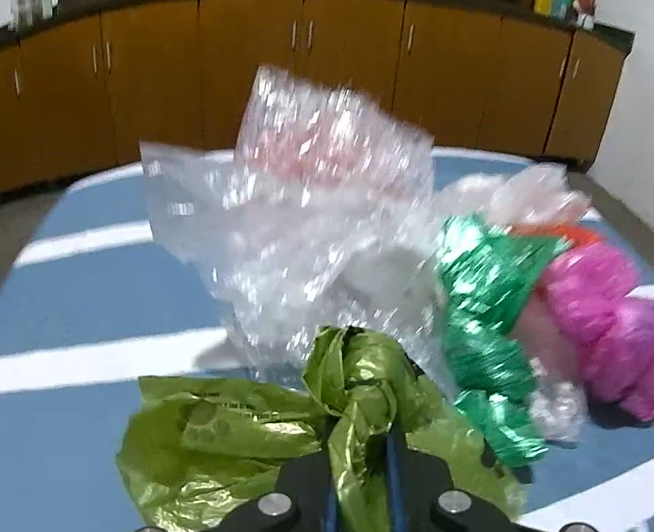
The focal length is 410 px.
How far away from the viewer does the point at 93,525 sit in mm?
127

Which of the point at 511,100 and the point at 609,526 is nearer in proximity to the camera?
the point at 609,526

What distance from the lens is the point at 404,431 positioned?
0.10 meters

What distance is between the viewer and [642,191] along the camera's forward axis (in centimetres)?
153.7

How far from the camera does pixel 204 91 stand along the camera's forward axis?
145.0cm

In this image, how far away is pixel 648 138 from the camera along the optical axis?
1.45 m

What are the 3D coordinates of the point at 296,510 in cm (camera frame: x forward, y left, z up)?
(7.1, 0.7, -4.8)

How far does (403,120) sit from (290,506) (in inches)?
68.88

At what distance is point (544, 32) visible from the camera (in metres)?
1.43

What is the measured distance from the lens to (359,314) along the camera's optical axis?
19.0cm

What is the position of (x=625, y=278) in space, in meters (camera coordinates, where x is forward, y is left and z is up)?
(0.181, -0.161, -0.001)

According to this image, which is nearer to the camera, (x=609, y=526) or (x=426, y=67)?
(x=609, y=526)

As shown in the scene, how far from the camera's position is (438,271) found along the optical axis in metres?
0.19

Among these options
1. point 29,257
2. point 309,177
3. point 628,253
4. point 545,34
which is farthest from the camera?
point 545,34

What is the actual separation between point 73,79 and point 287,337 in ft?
5.52

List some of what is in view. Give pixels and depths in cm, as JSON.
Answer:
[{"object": "shiny green bag", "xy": [485, 302], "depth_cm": 18.2}, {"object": "blue striped table", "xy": [31, 423], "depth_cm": 16.4}, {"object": "magenta bag", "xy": [613, 322], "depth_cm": 15.9}, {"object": "knotted olive-green plastic bag", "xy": [205, 429], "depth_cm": 12.5}]

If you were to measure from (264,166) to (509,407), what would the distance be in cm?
17.5

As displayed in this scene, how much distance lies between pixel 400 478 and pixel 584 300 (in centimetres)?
14.1
